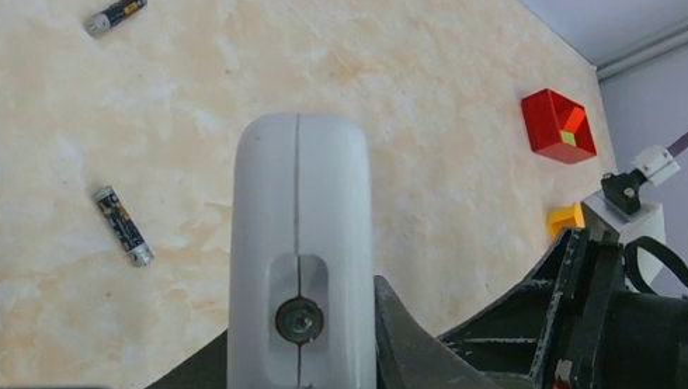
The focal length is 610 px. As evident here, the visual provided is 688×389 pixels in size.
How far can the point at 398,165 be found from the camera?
0.486 m

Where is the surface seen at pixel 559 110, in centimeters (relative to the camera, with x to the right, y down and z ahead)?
(24.8, -9.7, 71.0)

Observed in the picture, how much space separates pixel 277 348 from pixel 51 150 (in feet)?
0.845

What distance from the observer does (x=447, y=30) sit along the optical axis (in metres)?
0.618

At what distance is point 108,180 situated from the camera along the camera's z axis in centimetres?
30.2

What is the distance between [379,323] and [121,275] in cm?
20.8

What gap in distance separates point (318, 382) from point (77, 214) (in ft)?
0.828

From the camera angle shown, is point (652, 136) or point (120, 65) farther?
point (652, 136)

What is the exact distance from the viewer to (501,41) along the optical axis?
0.706m

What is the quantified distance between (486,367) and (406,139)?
22.5cm

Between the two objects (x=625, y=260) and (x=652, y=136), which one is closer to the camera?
(x=625, y=260)

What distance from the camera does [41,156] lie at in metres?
0.282

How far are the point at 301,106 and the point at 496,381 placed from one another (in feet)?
0.726

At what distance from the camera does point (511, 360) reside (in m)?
0.323

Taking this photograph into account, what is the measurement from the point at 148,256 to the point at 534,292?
0.208 m

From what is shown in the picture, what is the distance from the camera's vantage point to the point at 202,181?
343 millimetres

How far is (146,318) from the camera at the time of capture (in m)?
0.293

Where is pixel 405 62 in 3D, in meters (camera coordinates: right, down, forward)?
(0.053, -0.116, 0.542)

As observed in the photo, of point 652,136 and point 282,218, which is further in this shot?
point 652,136

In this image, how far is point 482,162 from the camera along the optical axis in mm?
584

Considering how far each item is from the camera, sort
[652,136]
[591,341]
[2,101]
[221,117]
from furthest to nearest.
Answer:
1. [652,136]
2. [221,117]
3. [591,341]
4. [2,101]

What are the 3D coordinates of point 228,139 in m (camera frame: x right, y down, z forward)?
(-0.070, -0.033, 0.367)

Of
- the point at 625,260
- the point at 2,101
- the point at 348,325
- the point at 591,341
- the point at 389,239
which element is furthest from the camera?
the point at 389,239
